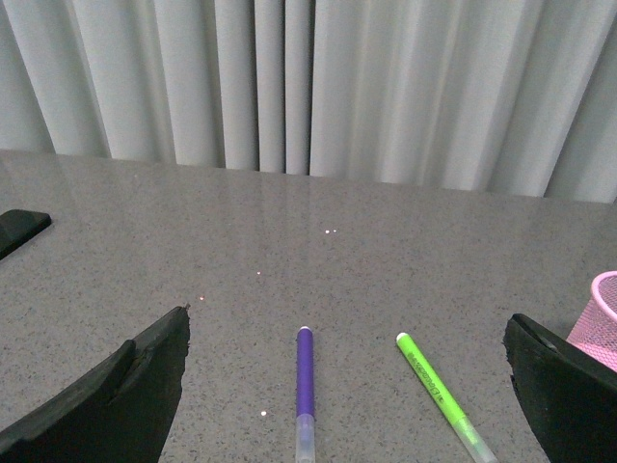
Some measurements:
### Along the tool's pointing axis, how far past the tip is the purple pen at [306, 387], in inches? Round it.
About 6 in.

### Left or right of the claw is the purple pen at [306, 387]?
Left.

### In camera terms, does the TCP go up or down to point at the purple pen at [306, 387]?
Down.

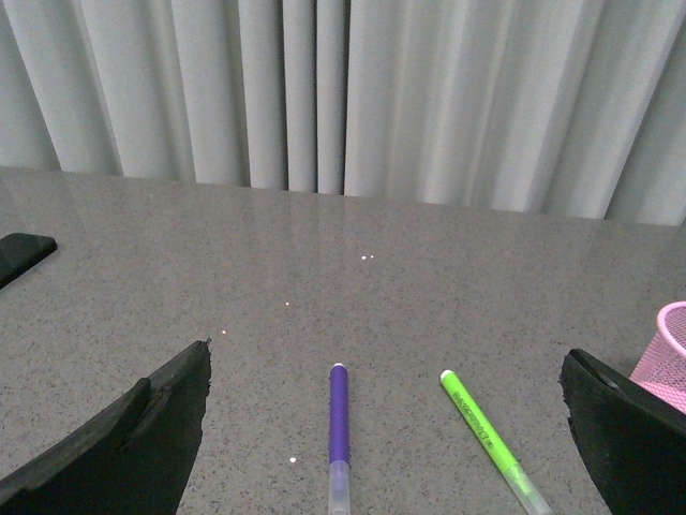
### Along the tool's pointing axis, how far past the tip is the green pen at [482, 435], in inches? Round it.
About 6 in.

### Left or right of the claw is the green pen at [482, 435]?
Right.

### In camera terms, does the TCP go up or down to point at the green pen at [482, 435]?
Down.

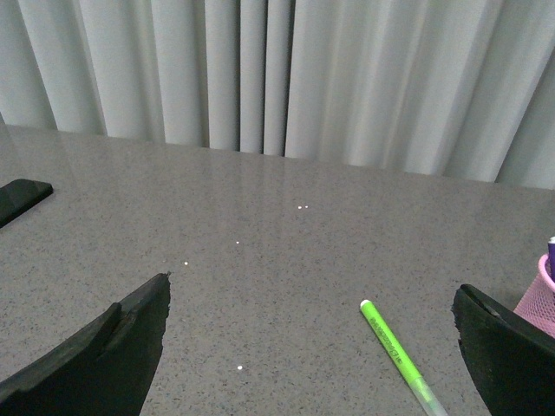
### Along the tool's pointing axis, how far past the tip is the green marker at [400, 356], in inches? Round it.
About 5 in.

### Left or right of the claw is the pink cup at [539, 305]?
Right.

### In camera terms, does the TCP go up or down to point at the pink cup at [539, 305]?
Down.

